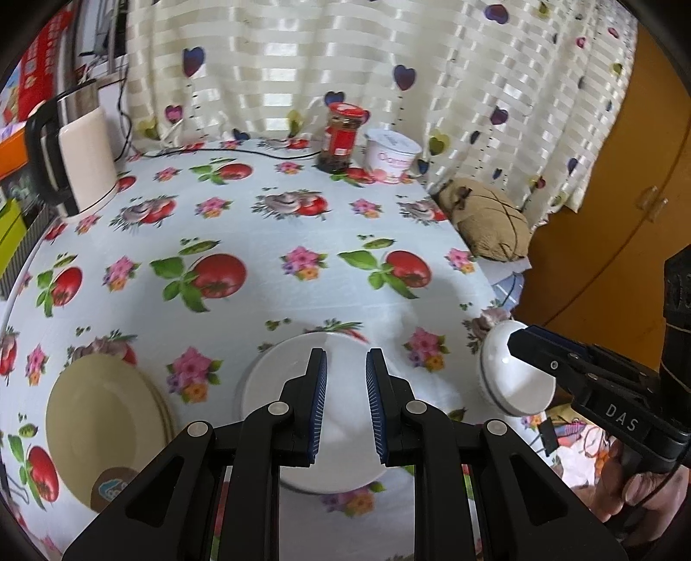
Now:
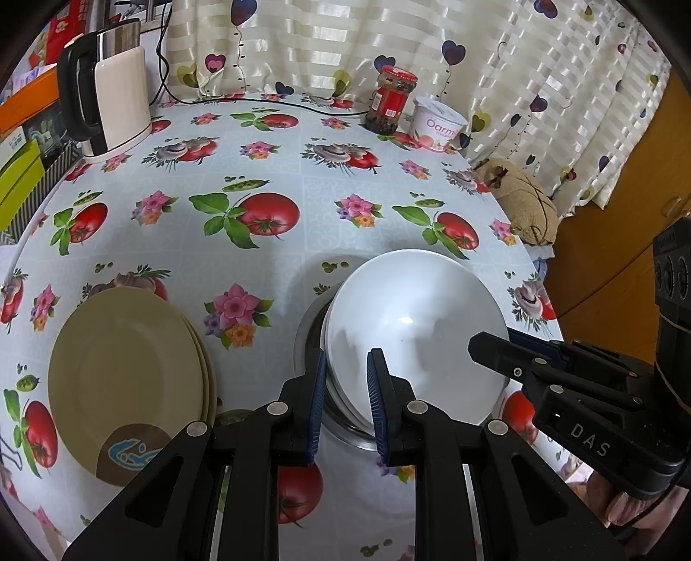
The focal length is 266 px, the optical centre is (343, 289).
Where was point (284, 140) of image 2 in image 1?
[237, 194]
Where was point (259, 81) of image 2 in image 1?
[216, 129]
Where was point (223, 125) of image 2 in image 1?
[182, 181]
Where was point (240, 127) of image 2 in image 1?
[197, 183]
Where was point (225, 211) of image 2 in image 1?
[181, 275]
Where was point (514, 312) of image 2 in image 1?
[470, 345]
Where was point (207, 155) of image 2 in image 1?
[166, 216]
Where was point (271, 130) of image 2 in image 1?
[225, 184]
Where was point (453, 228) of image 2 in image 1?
[402, 266]
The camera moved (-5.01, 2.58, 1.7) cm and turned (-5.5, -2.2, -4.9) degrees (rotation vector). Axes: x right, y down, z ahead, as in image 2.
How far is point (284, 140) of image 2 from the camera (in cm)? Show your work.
In image 1: (237, 194)
Lens distortion: too large to triangulate
Estimated depth ~ 35.2 cm
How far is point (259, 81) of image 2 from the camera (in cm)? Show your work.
In image 1: (216, 129)
Lens distortion: too large to triangulate
Estimated depth ~ 40.9 cm
